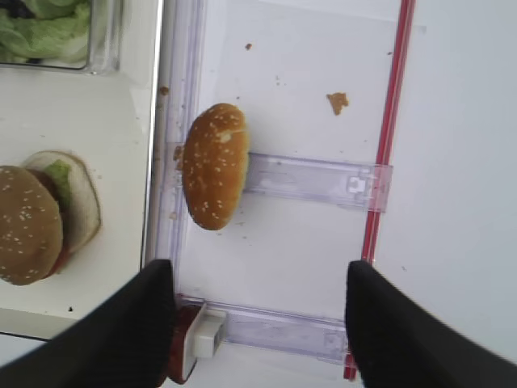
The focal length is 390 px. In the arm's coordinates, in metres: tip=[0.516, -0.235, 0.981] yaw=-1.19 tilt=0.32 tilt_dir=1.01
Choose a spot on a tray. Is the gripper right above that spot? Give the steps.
Tray: at (122, 162)
Where the gripper would land: (307, 191)
Gap right in the picture: about -0.159 m
Gap up in the picture: about 0.022 m
Picture right, in the arm's axes = (cos(yaw), sin(yaw)) = (cos(-1.19), sin(-1.19)) = (0.372, -0.928)
Picture up, in the arm's axes = (-sin(yaw), cos(yaw)) = (0.928, 0.372)
Move = gap right * picture right + gap up * picture up = -0.159 * (0.372, -0.928) + 0.022 * (0.928, 0.372) = (-0.039, 0.156) m
Goal = tip + move = (0.516, -0.235) + (-0.039, 0.156) = (0.477, -0.079) m
Distance to move = sqrt((-0.039)^2 + 0.156^2) = 0.161 m
Lined up (within 0.02 m)? 0.161 >= 0.02, so no
